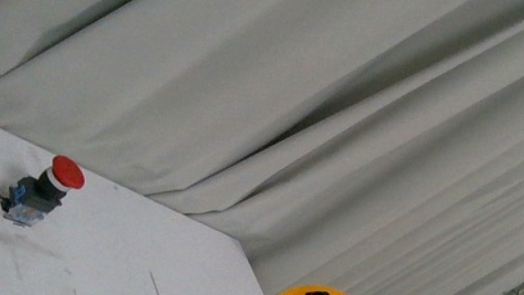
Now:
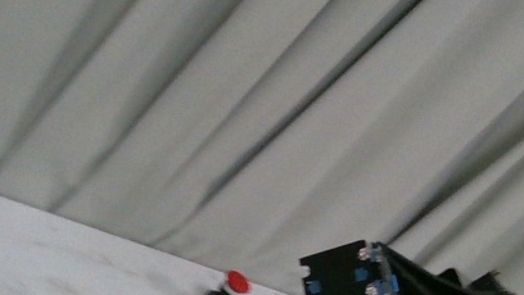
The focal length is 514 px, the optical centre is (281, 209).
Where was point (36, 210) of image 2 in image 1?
out of view
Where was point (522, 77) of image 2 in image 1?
out of view
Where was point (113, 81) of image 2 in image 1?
out of view
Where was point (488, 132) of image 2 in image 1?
[392, 51]
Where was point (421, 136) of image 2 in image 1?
[325, 36]
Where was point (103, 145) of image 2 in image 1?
out of view
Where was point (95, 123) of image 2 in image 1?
out of view
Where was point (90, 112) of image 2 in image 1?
out of view
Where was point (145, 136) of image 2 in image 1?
out of view
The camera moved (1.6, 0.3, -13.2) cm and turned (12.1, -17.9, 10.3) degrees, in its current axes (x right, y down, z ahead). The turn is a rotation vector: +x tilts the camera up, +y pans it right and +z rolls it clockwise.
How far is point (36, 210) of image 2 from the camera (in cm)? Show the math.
Match in image 1: out of view, so can't triangulate
Depth ≈ 61.5 cm
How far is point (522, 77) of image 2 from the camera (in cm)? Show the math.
Match in image 1: out of view, so can't triangulate
Depth ≈ 71.5 cm
